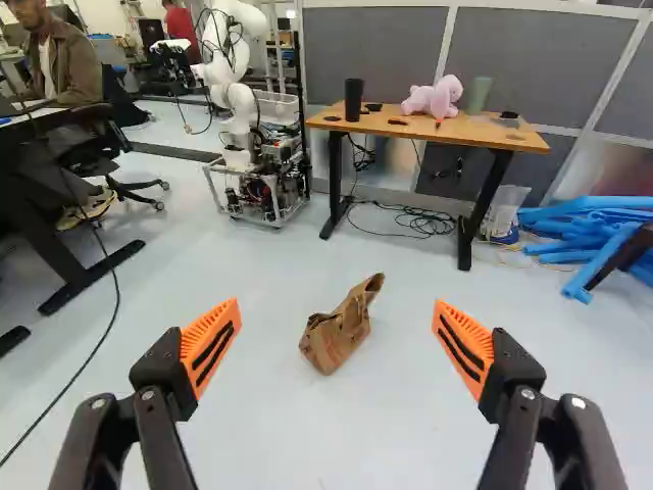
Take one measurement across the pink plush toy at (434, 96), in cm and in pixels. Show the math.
True size: about 24.5 cm
Edge pixels: (409, 96), (460, 96)
Apparent size = 460 - 409 = 51 px
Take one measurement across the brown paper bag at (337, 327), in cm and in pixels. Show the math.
True size: about 41.7 cm
Edge pixels: (307, 358), (383, 282)
Apparent size = sqrt((383 - 307)^2 + (358 - 282)^2) = 107 px
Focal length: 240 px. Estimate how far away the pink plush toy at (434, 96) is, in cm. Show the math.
Distance = focal length * true size / apparent size = 240 * 24.5 / 51 = 115.3 cm
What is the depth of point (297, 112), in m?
1.379
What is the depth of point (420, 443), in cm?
80.1
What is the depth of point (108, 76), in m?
3.066
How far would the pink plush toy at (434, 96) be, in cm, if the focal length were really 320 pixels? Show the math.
Distance = focal length * true size / apparent size = 320 * 24.5 / 51 = 153.7 cm
